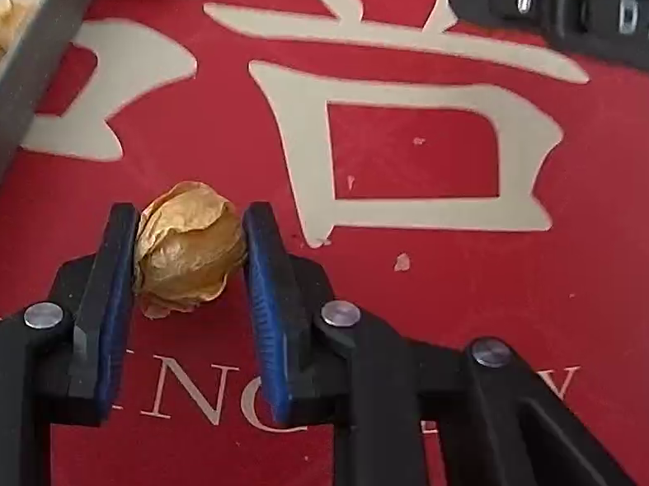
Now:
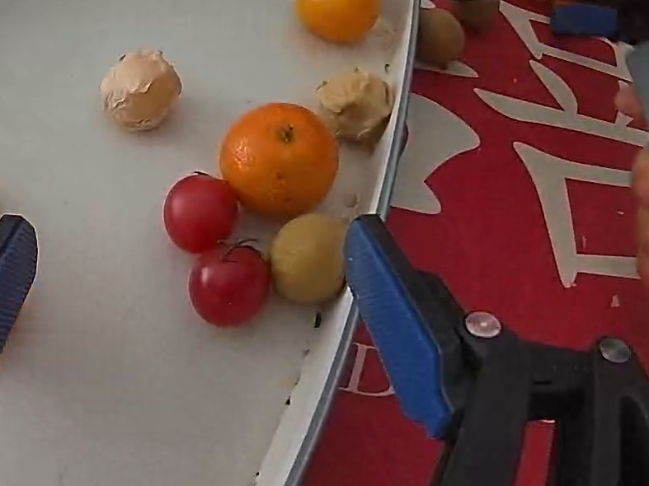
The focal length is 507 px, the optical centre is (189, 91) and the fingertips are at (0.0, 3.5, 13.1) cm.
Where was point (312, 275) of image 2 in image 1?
out of view
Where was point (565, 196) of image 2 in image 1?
[324, 126]
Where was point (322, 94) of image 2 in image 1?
out of view
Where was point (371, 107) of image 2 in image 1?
[8, 41]
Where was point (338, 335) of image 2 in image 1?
out of view
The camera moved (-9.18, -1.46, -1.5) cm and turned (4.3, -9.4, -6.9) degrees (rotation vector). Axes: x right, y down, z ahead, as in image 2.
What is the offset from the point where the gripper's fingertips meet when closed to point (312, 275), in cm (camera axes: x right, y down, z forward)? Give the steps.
Same point in image 1: out of view, so can't triangulate
Depth ≈ 13.2 cm
Right of the camera ≈ 3.4 cm
Down from the camera ≈ 5.1 cm
From the fingertips = (right, down, depth) - fingertips = (3.4, 5.1, 13.2) - (0.0, 3.5, 13.1) = (3.4, 1.6, 0.1) cm
Between the fingers? maybe
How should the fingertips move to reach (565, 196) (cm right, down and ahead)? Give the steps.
Same point in image 1: (324, 126)
Lens distortion: too large to triangulate
Depth ≈ 17.0 cm
Right of the camera ≈ 16.1 cm
Down from the camera ≈ 4.5 cm
From the fingertips = (right, down, depth) - fingertips = (16.1, 4.5, 17.0) - (0.0, 3.5, 13.1) = (16.1, 1.0, 3.9) cm
Between the fingers? no
